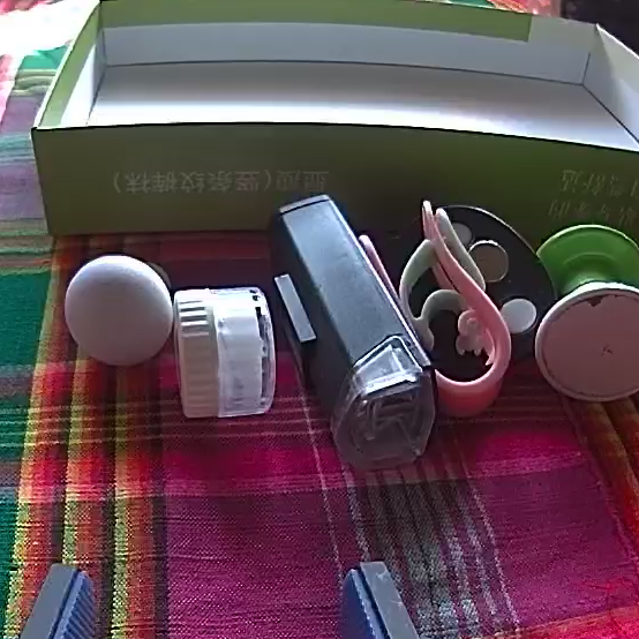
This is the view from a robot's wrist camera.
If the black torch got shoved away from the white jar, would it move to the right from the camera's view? yes
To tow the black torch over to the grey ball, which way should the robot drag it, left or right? left
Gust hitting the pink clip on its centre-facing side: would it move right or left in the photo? right
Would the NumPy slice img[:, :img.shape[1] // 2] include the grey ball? yes
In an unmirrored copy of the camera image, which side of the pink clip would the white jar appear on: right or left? left
